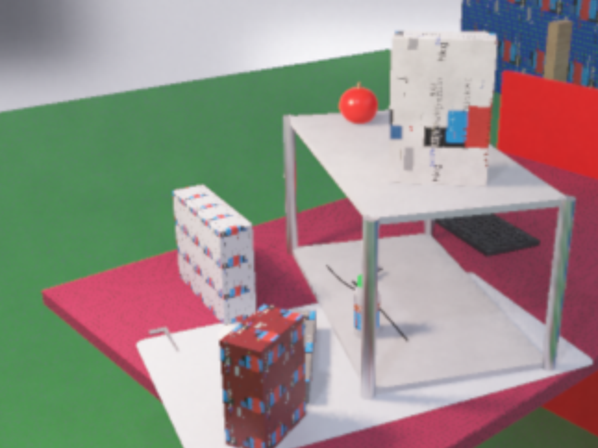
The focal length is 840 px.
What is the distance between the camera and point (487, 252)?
162.6 centimetres

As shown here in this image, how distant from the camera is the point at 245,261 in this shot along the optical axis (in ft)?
4.516

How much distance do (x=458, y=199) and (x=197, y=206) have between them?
482 mm

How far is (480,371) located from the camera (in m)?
1.231

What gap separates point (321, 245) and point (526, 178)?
0.543m

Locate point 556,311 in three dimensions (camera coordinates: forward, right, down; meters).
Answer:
(1.206, 0.376, 0.129)

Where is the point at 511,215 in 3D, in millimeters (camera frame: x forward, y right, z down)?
(1832, 470, -19)

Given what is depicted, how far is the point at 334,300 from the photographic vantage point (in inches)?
57.14

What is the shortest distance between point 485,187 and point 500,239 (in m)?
0.499

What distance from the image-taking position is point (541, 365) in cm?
125.0

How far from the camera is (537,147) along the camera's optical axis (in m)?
2.168

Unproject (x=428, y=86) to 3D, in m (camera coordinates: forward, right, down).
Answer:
(1.157, 0.179, -0.191)

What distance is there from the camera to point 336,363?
128.2 centimetres

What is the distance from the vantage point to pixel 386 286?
150.0 cm

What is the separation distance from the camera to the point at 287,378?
42.90 inches
